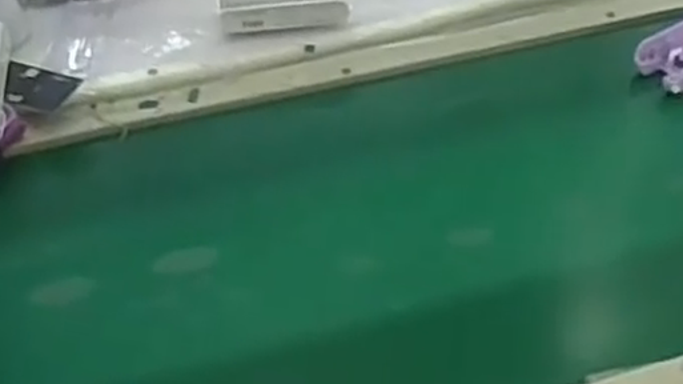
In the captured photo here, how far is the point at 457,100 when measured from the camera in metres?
0.736

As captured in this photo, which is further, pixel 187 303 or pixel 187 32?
pixel 187 32

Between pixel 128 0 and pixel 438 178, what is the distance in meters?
0.313

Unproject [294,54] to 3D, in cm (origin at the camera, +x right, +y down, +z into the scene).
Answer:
(-3.7, -11.0, 74.8)

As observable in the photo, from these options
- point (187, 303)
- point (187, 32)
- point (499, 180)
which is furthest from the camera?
point (187, 32)

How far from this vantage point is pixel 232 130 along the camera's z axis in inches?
27.47

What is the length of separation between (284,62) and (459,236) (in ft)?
0.687

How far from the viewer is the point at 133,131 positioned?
69.5 cm

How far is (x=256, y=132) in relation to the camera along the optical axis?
697mm

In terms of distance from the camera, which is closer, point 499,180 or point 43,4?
point 499,180

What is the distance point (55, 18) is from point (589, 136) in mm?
432

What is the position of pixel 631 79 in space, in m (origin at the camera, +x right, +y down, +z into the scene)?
(0.228, -0.090, 0.752)

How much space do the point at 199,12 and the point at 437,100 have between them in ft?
0.695

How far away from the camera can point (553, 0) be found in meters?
0.800

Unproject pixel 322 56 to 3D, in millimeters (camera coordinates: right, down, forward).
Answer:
(-15, -108, 747)

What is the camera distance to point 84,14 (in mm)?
764

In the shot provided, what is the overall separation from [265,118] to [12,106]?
0.185 metres

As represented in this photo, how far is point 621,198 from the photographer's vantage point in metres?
0.673

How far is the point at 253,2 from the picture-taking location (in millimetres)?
762

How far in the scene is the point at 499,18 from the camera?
31.00 inches

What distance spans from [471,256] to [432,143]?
0.112 meters

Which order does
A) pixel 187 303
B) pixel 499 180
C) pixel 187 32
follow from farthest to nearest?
1. pixel 187 32
2. pixel 499 180
3. pixel 187 303

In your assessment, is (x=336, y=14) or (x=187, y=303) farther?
(x=336, y=14)
